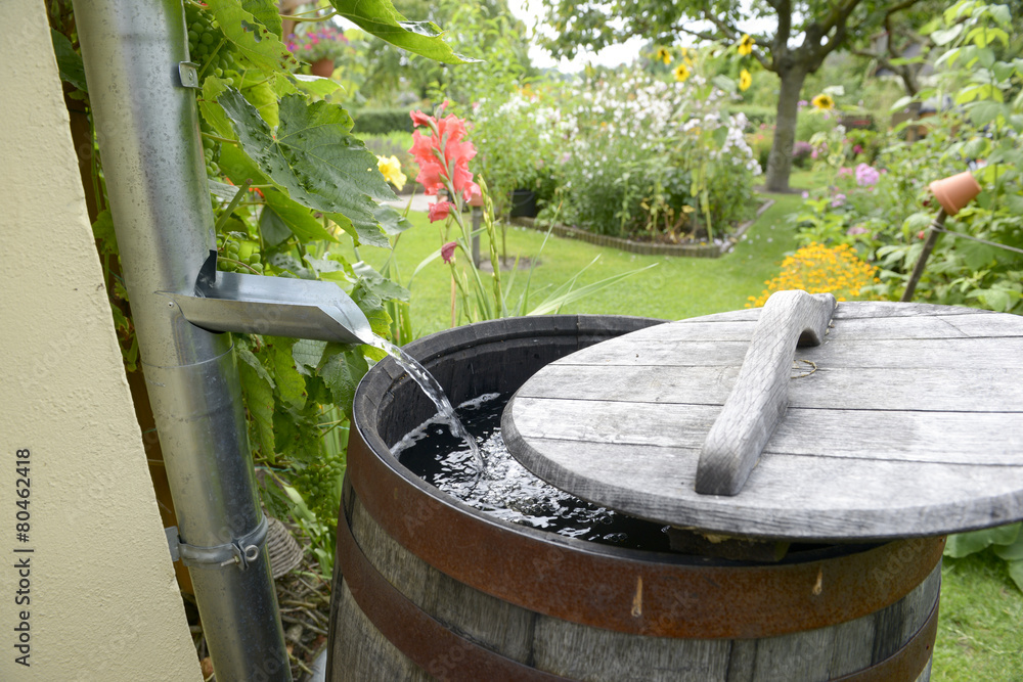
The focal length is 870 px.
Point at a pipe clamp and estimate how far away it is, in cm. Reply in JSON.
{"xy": [220, 552], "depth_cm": 99.9}
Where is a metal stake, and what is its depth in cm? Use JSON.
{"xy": [924, 256], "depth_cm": 207.7}
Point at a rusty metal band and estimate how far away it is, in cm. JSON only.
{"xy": [633, 575], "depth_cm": 78.9}
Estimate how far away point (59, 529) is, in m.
0.963
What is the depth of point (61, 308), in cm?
91.8
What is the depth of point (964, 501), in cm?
71.7
